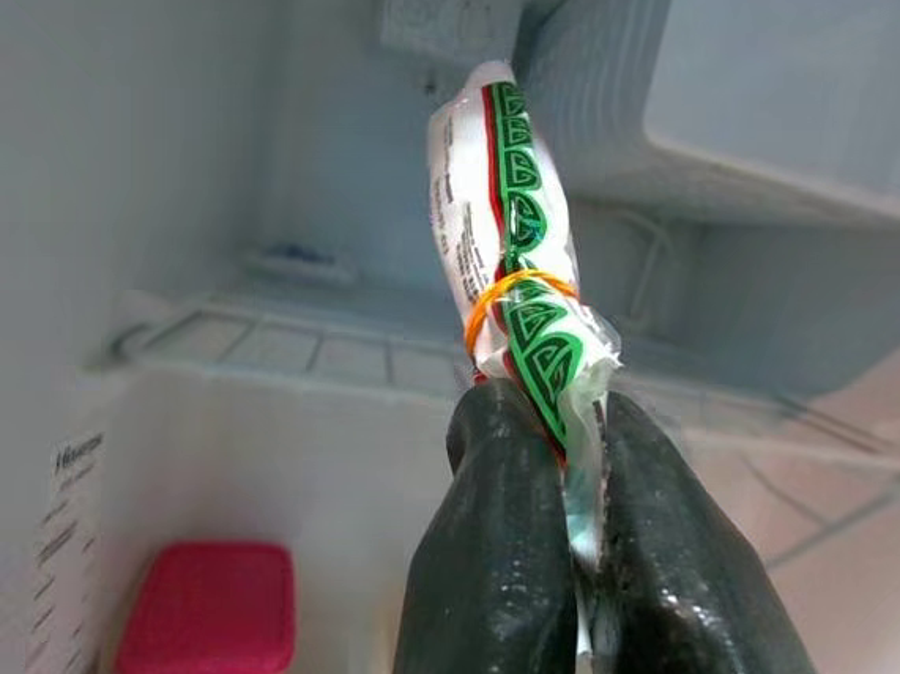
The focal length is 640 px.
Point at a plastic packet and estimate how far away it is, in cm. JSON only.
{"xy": [498, 207], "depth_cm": 11.9}
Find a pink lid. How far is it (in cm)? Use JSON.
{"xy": [211, 621], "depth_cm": 25.3}
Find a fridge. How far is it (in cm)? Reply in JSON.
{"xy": [237, 364], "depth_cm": 23.3}
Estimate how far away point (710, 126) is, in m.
0.223
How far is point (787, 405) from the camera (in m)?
0.354
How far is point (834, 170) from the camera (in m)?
0.237
